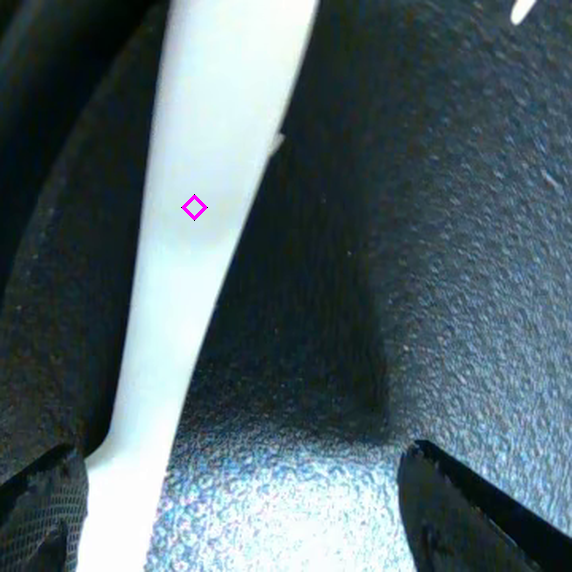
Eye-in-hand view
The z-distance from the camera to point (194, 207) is 92 mm.
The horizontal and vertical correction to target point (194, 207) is 8 mm left and 45 mm up.
